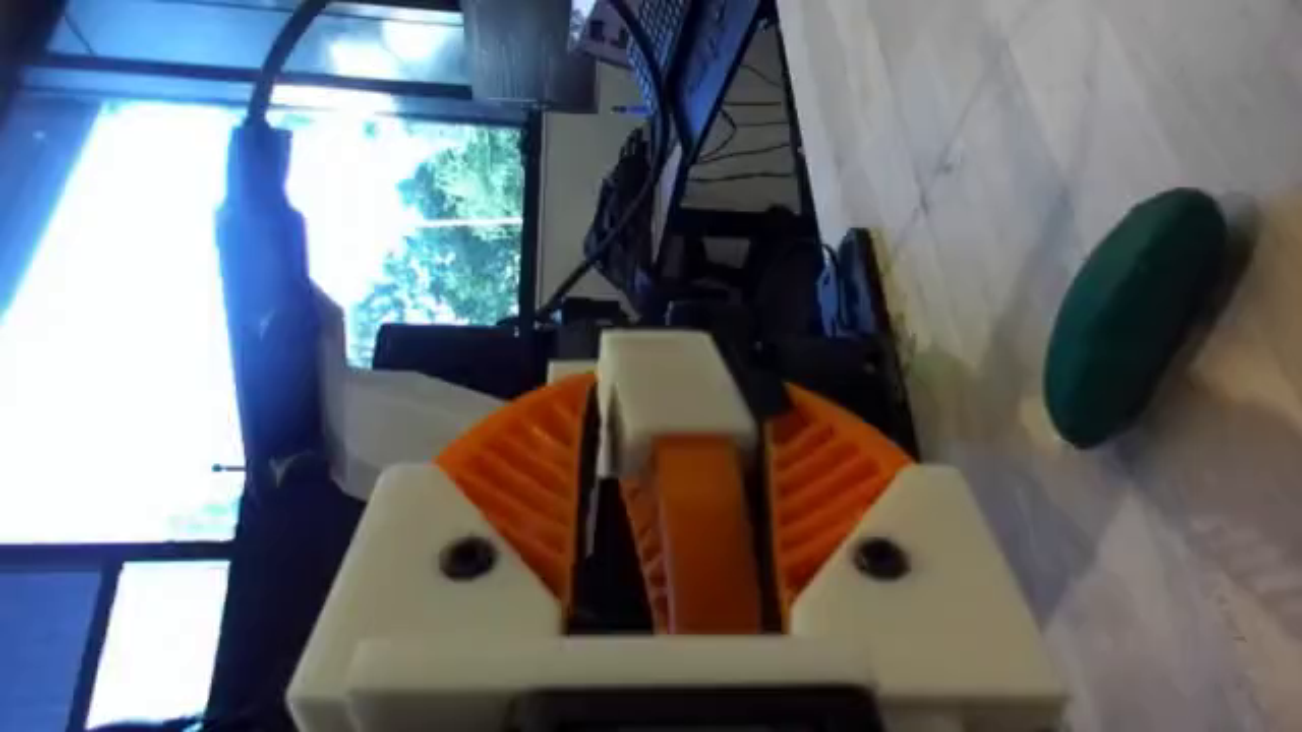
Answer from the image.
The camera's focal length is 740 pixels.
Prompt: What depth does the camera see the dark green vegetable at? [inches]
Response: 8.6 in

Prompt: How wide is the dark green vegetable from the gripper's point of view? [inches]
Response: 1.5 in

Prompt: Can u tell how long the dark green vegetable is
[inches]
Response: 3.2 in

